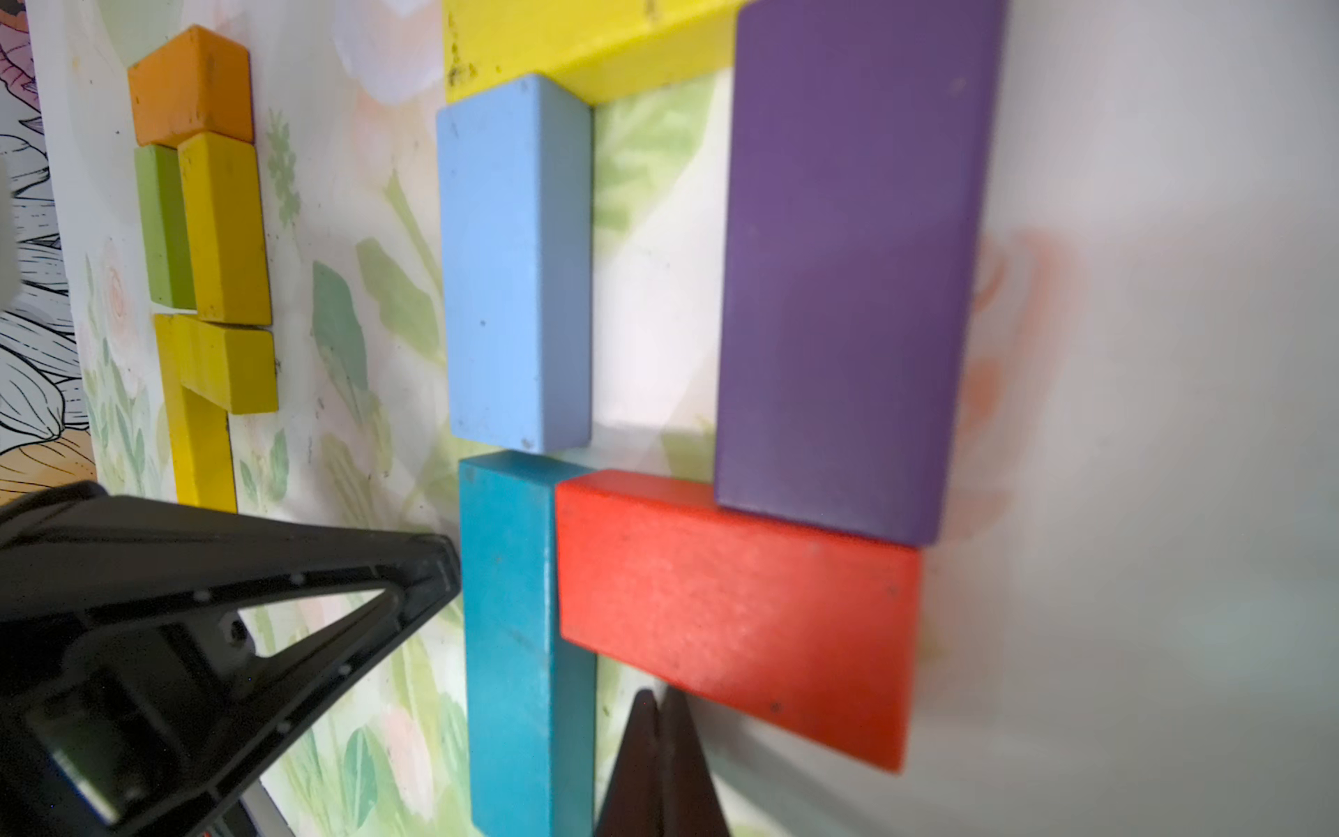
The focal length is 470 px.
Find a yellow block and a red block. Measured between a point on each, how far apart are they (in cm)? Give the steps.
Yellow block: pixel (220, 181), depth ≈ 16.4 cm
Red block: pixel (760, 612), depth ≈ 7.0 cm
Difference in the image plane ≈ 19.9 cm
Depth difference = 16.4 − 7.0 = 9.4 cm
Distance = √(difference in the image plane² + depth difference²) = √(19.9² + 9.4²) = 22.0 cm
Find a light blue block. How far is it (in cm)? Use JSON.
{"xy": [513, 134], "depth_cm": 8.4}
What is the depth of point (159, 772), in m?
0.10
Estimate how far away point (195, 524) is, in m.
0.11
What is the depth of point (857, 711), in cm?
6.4
